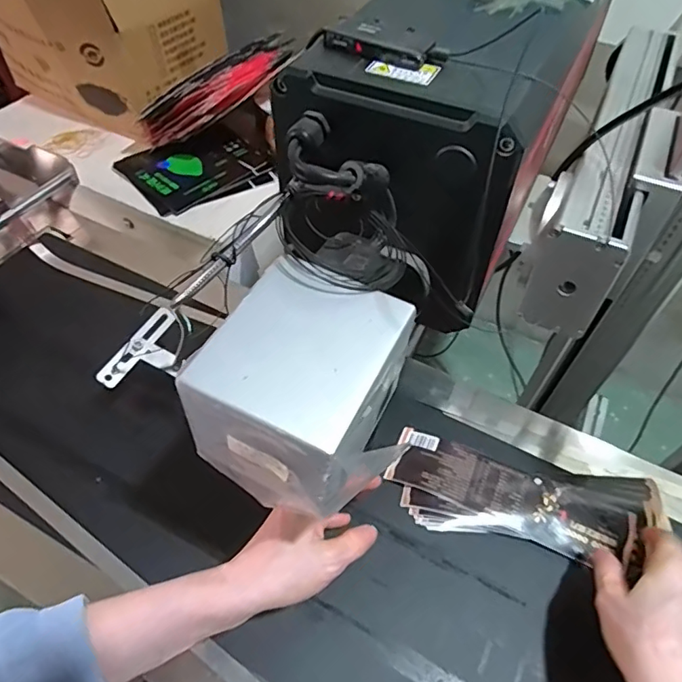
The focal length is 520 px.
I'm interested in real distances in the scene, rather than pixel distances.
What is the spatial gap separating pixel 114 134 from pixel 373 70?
0.896 m

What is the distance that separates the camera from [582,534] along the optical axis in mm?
486

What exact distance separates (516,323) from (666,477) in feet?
3.022

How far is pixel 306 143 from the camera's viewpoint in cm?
34.2

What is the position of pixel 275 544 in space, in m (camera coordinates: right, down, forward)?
(-0.049, 0.152, 0.393)

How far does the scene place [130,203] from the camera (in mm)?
1005

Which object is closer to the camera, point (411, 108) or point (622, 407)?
point (411, 108)

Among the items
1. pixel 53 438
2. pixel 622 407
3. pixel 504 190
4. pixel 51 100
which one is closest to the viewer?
pixel 504 190

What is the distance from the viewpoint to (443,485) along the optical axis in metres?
0.508

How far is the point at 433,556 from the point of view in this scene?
48.0 cm

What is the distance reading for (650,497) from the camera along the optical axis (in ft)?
1.683

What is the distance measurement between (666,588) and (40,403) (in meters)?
0.595

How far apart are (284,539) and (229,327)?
18.5 cm

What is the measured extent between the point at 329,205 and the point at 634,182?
334 millimetres

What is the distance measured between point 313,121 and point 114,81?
820mm

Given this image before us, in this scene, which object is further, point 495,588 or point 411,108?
point 495,588

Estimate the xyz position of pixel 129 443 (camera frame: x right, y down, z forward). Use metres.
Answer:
(-0.211, 0.103, 0.524)

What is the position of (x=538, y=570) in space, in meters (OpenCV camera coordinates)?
(0.177, 0.205, 0.469)

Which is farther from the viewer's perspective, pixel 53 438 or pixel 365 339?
pixel 53 438

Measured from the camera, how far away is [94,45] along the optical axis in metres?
0.908

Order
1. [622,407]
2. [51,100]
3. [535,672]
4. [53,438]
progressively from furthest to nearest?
[622,407] → [51,100] → [53,438] → [535,672]

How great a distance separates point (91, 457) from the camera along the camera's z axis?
0.520m

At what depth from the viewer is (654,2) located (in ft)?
3.355
